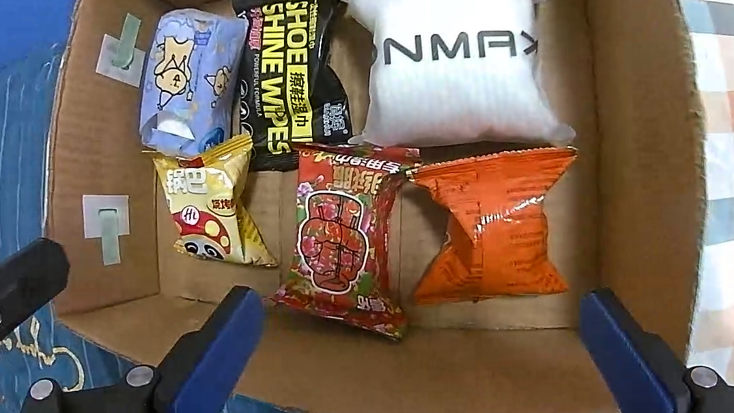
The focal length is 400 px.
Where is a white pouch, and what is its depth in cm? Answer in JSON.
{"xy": [456, 62], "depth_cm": 19.3}
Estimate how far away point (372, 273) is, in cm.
22.2
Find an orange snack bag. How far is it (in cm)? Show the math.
Pixel: (495, 225)
Opposite edges: (488, 154), (500, 297)
Size in pixels = sqrt((500 - 488)**2 + (297 - 154)**2) = 144 px
Actual size ~ 7.7 cm
Distance from the camera = focal length * actual size / size in pixels = 400 * 7.7 / 144 = 21.4 cm
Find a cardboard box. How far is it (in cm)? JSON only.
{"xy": [645, 101], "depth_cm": 17.1}
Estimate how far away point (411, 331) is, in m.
0.23
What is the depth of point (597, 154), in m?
0.24
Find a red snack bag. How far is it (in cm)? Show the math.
Pixel: (346, 238)
Opposite edges: (340, 320), (351, 154)
Size in pixels = sqrt((351 - 340)**2 + (320 - 154)**2) = 166 px
Actual size ~ 10.0 cm
Distance from the camera = focal length * actual size / size in pixels = 400 * 10.0 / 166 = 24.1 cm
